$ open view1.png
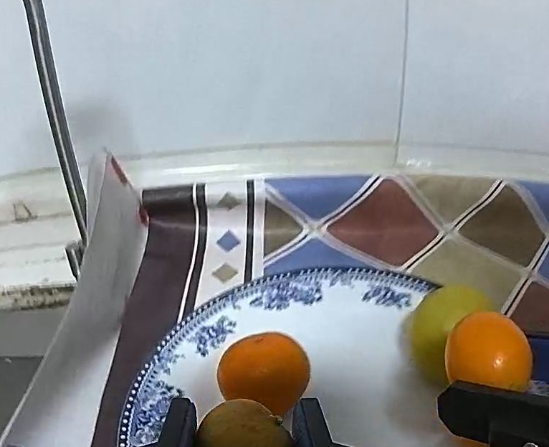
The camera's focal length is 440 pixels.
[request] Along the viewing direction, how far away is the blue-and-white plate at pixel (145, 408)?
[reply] About 18.6 cm
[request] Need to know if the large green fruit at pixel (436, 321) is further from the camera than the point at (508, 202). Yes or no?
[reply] No
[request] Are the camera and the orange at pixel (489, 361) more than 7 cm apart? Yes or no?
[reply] Yes
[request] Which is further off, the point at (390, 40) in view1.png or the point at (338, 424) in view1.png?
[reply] The point at (390, 40) in view1.png
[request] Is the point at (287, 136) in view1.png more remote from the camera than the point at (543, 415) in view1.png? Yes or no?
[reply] Yes
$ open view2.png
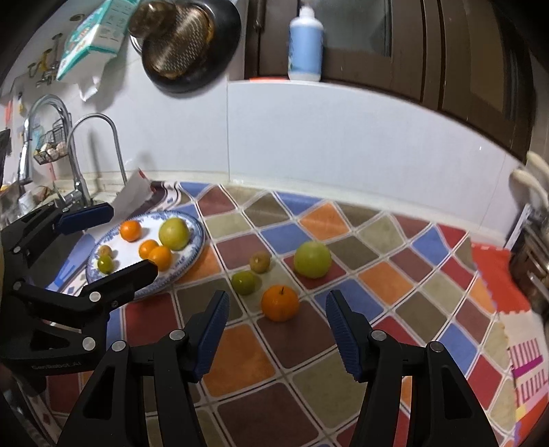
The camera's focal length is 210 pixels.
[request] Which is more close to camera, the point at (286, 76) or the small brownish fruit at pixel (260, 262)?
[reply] The small brownish fruit at pixel (260, 262)
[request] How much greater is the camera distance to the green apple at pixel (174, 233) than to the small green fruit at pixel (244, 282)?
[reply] About 3.9 cm
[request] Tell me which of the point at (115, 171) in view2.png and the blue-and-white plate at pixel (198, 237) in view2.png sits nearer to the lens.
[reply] The blue-and-white plate at pixel (198, 237) in view2.png
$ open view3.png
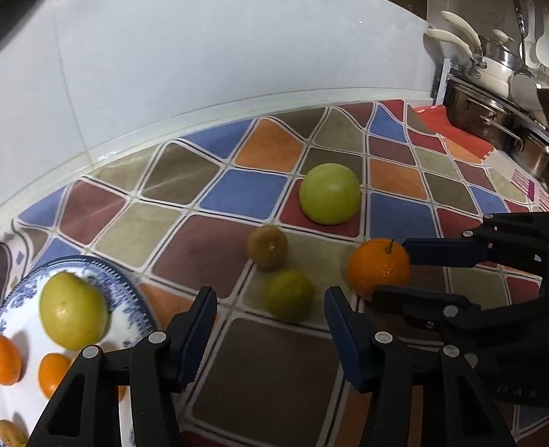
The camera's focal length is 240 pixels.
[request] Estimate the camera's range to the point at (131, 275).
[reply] About 15.8 cm
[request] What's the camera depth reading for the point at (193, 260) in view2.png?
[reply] About 27.4 cm
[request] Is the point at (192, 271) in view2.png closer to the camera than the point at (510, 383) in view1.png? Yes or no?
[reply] No
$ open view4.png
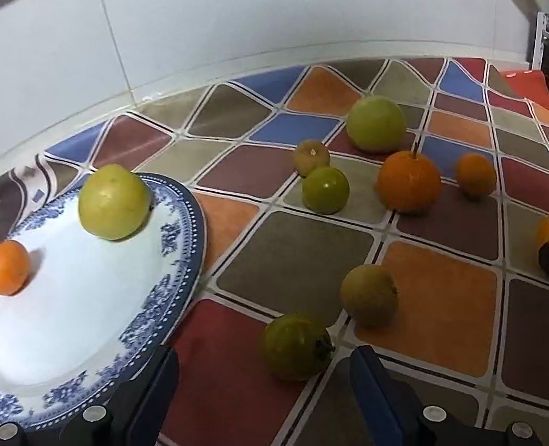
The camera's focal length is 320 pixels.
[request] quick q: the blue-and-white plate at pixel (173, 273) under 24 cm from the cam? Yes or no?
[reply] Yes
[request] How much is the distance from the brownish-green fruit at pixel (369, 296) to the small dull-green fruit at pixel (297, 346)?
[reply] About 3.9 cm
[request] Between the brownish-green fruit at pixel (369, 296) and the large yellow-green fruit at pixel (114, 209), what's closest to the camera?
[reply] The brownish-green fruit
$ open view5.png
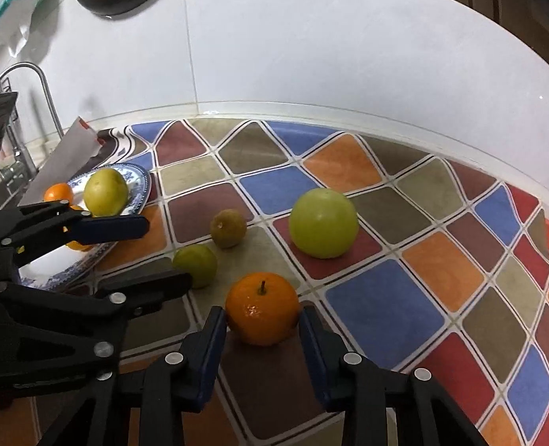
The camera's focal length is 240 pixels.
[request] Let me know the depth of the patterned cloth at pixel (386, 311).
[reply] About 14.3 cm
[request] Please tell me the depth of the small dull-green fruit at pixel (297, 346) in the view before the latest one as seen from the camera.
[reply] About 11.2 cm
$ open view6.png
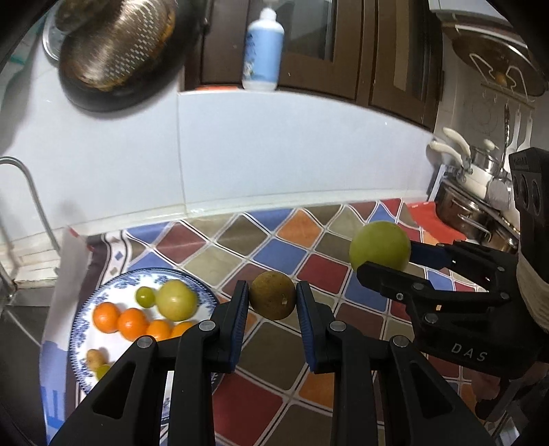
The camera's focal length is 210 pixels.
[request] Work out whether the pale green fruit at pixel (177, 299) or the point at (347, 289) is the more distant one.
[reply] The point at (347, 289)
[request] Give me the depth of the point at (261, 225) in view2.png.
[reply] About 37.5 cm
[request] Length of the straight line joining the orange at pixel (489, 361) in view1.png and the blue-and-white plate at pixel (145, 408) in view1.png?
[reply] About 15.1 cm
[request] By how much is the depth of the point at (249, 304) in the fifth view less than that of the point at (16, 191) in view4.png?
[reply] 17.1 cm
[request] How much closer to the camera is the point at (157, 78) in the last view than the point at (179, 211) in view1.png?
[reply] 13.0 cm
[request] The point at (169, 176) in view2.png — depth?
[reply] About 44.3 cm
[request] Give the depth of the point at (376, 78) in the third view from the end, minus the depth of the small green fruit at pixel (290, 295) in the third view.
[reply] 23.1 cm
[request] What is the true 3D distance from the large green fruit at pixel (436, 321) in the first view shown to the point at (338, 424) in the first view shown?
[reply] About 6.8 cm
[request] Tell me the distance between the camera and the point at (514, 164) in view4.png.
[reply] About 23.6 cm
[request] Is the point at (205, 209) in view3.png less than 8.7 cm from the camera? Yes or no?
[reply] No
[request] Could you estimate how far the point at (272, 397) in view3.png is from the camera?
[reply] About 10.3 cm
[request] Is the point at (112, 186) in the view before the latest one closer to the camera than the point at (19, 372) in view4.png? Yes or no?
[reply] No
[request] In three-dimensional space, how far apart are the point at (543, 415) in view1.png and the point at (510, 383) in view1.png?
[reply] About 2.8 cm
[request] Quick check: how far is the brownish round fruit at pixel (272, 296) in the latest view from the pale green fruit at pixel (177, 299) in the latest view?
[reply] About 15.0 cm
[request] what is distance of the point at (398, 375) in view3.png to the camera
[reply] About 5.4 cm
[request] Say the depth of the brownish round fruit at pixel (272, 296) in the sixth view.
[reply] About 10.8 cm
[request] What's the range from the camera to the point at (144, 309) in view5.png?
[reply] About 9.7 cm
